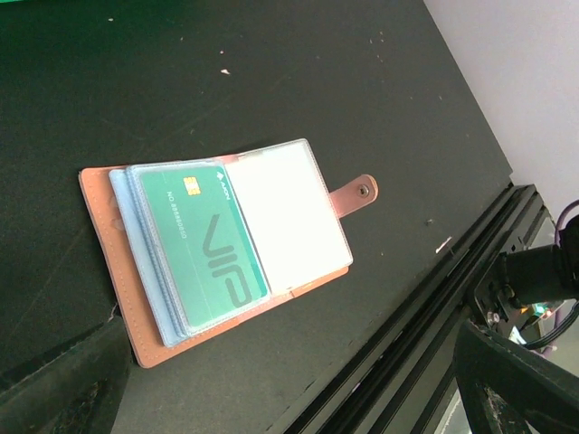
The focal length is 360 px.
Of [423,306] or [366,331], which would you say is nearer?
[366,331]

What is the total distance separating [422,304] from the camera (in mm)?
333

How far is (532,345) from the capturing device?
406 millimetres

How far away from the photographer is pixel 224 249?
0.205 metres

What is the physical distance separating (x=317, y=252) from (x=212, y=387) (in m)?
0.102

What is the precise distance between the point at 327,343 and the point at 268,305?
0.057 metres

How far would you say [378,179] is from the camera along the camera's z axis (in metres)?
0.346

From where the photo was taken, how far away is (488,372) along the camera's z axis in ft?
0.257

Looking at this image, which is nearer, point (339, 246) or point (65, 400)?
point (65, 400)

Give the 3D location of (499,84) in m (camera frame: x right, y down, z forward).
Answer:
(0.376, -0.243, 0.630)

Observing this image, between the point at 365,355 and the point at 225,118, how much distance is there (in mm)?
204

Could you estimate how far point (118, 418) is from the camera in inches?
6.24

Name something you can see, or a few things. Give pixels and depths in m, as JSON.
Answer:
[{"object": "card holder", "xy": [118, 271], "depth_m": 0.173}, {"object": "teal VIP card", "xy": [203, 244], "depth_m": 0.197}, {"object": "black table", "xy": [270, 73], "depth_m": 0.299}]

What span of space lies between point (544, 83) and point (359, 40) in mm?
388

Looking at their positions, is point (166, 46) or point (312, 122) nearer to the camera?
point (166, 46)

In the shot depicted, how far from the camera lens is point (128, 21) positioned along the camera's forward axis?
23.0 cm

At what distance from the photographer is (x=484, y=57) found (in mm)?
631

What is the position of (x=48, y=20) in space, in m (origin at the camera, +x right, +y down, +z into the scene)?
(-0.136, -0.112, 0.197)
